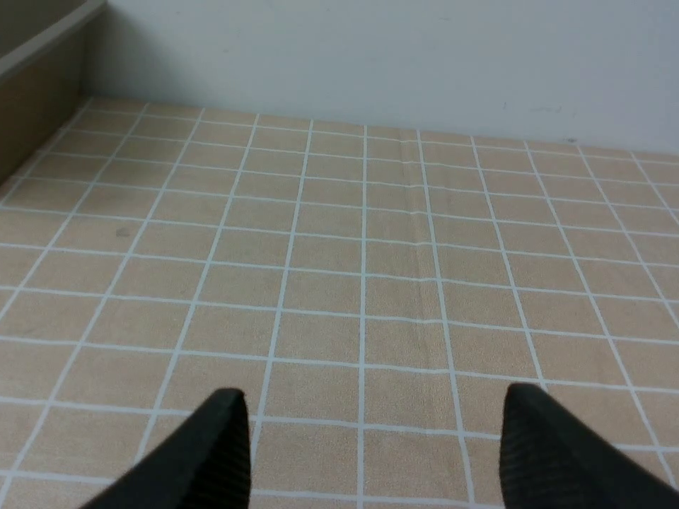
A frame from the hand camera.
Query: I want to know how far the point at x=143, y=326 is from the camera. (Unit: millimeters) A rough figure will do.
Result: 341
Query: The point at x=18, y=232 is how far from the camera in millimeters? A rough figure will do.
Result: 400
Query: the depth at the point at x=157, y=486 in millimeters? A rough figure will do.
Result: 82
